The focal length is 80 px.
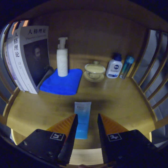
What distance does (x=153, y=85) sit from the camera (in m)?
0.523

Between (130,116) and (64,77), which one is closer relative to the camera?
(130,116)

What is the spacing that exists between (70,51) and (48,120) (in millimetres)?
259

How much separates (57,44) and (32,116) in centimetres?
27.3

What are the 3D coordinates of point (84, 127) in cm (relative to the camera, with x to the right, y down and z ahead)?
(-0.2, 10.1, 12.8)

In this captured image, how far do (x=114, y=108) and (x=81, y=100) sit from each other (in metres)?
0.100

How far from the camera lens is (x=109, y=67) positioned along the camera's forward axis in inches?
10.70

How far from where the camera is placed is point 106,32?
0.189 m

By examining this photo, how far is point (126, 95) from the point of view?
23.7 cm

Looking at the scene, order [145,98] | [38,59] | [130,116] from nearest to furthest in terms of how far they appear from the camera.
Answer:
1. [130,116]
2. [38,59]
3. [145,98]

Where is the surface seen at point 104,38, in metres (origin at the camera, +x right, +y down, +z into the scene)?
(0.069, -0.182, 0.209)

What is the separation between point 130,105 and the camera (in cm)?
20.2

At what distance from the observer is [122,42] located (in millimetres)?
212

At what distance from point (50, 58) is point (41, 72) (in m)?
0.076

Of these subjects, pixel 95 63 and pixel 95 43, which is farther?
pixel 95 63

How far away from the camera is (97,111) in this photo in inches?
7.35

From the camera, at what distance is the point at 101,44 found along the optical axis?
0.226 meters

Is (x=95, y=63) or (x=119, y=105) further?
(x=95, y=63)

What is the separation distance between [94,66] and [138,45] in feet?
0.740

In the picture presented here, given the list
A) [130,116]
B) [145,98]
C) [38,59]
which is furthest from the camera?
[145,98]

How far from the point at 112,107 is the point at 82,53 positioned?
0.229 meters

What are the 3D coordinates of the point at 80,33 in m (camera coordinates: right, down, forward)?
(-0.016, -0.196, 0.196)

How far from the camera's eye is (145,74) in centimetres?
24.6
